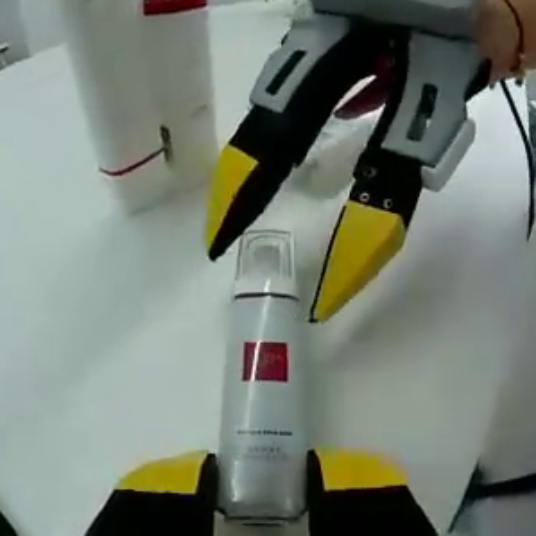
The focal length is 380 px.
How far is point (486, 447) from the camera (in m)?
0.123
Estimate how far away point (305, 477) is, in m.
0.102
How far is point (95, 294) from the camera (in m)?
0.185
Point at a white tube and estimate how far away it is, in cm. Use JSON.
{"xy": [101, 51], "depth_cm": 15.4}
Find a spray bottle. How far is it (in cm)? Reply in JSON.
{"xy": [262, 386], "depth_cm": 11.4}
